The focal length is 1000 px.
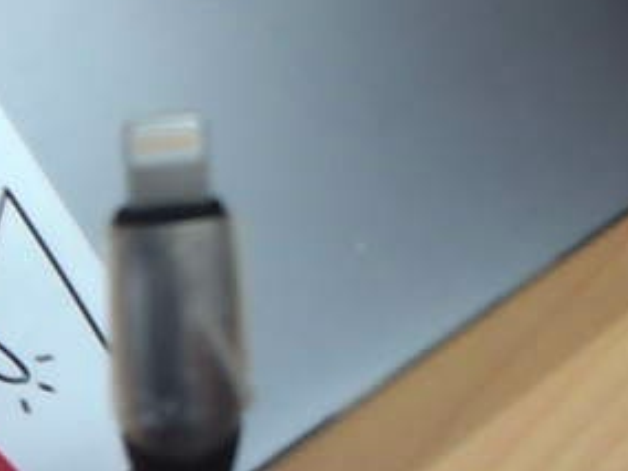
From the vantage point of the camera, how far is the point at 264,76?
0.720ft

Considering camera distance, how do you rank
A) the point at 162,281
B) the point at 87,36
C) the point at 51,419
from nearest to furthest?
the point at 162,281 → the point at 51,419 → the point at 87,36

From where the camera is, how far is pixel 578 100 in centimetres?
24.1

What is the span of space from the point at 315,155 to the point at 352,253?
23 mm

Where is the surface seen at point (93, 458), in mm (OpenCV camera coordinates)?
(-37, 37, 173)

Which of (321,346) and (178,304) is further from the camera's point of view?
(321,346)

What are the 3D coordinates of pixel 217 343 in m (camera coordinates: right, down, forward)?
(-0.008, 0.008, 0.081)

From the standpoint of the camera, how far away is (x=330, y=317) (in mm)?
197

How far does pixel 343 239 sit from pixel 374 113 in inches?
1.33

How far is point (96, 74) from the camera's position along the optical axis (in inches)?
8.20

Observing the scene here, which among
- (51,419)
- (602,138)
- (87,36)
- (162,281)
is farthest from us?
(602,138)

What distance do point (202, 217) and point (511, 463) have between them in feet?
0.497

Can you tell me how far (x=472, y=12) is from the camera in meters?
0.246

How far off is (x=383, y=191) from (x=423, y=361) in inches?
1.48

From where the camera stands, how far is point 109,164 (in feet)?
0.654

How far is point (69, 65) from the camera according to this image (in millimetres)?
208

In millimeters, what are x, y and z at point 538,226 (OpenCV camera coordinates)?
(49, -2, 221)

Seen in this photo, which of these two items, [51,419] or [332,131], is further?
[332,131]

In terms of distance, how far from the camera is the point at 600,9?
258 mm

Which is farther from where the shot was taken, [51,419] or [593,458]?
[593,458]

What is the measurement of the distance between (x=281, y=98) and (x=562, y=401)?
0.294 ft

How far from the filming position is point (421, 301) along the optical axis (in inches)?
8.03
